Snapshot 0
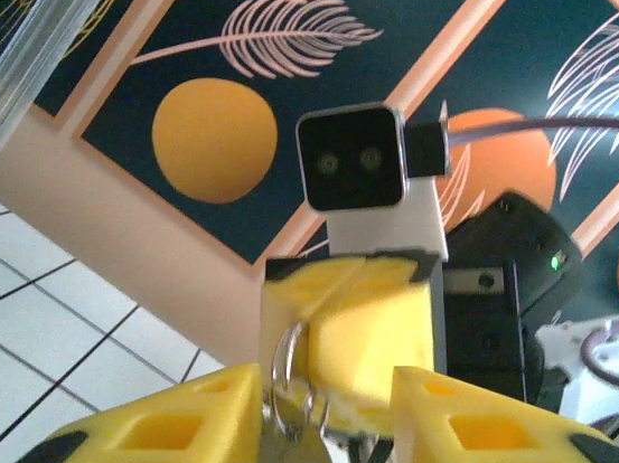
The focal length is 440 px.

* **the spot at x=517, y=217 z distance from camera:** 232 mm.
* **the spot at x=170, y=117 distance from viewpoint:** 629 mm.
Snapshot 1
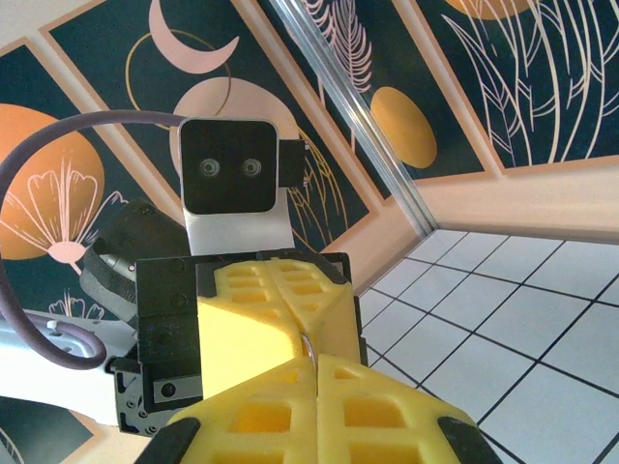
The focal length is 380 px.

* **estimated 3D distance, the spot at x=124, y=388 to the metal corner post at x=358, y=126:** 688 mm.
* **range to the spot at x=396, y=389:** 72 mm.
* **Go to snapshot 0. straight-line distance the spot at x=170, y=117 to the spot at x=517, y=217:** 525 mm.
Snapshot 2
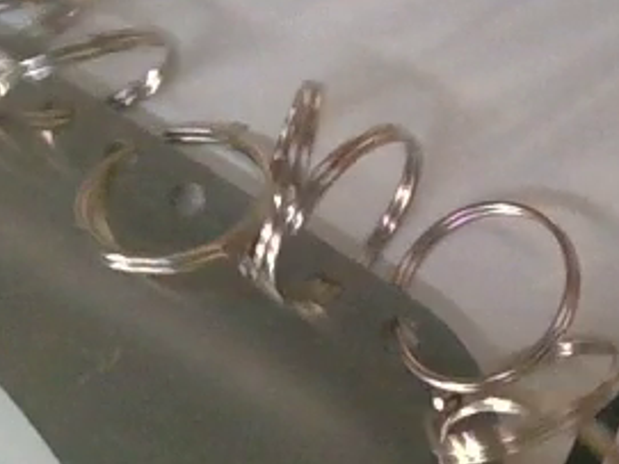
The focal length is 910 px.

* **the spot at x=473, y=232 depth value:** 107 mm.
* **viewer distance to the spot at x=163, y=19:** 120 mm.
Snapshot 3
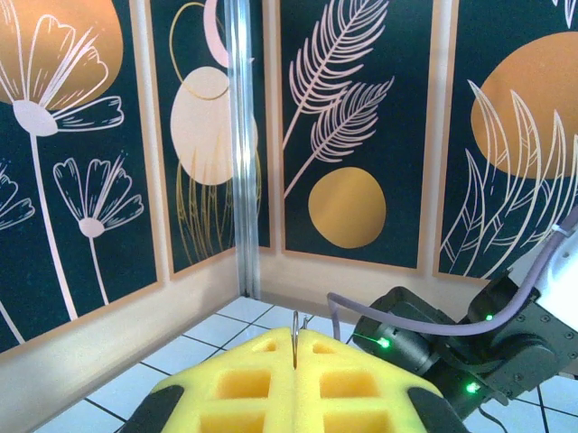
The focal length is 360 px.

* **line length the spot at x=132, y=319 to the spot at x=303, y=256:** 398 mm.
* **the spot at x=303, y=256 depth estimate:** 859 mm.
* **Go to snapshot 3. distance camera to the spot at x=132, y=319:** 639 mm.
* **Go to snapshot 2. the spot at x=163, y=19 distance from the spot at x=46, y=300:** 39 mm.
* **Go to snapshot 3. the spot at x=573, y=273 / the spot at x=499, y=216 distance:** 415 mm.
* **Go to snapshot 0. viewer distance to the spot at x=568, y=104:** 621 mm.
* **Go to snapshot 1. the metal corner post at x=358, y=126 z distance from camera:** 810 mm.
